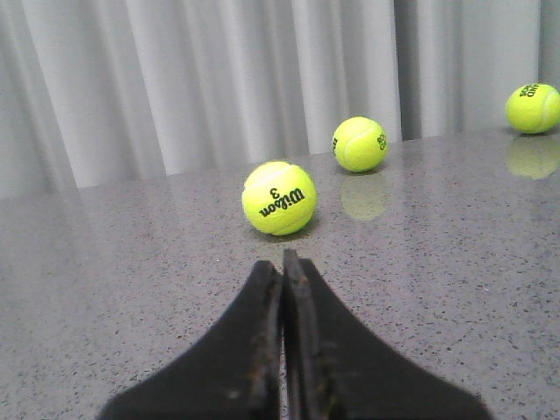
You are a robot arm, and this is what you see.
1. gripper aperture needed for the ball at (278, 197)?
6.7 cm
